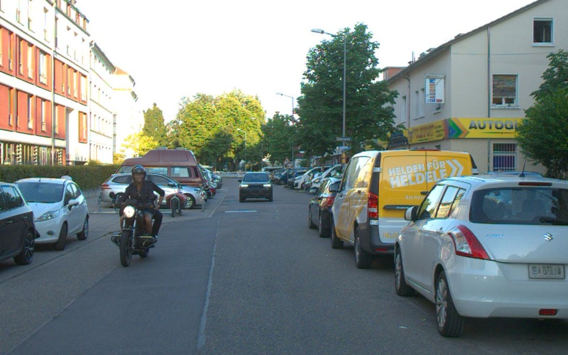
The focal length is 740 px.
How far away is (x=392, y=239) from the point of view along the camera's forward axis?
1137 centimetres

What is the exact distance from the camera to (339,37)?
39789 mm

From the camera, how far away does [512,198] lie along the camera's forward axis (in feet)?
22.5

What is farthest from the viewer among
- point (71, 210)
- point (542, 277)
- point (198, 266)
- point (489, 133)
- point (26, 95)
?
point (26, 95)

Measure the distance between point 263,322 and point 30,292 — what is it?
4173mm

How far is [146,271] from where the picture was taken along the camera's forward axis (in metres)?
11.8

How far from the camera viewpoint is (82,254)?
50.7ft

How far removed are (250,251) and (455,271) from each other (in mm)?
7926

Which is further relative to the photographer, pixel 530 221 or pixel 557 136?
pixel 557 136

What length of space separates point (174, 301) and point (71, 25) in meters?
61.1

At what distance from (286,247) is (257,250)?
92 centimetres

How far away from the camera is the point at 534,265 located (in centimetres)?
662

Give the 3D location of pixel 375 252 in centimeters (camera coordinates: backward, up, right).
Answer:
(-1190, -115, 146)

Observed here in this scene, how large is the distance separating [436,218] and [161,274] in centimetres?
499

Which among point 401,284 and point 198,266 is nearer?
point 401,284

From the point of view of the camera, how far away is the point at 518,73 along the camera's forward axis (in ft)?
131

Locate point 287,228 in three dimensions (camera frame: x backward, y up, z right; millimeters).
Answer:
(-20462, -1336, 107)

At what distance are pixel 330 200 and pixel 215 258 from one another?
521 centimetres

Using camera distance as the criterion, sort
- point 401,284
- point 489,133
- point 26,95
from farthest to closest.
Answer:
point 26,95
point 489,133
point 401,284

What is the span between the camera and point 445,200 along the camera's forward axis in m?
7.94

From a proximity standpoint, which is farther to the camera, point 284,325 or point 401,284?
point 401,284

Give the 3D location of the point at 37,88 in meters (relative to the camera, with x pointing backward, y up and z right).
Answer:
(-55.25, 6.35, -18.39)

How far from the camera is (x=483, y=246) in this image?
692 cm
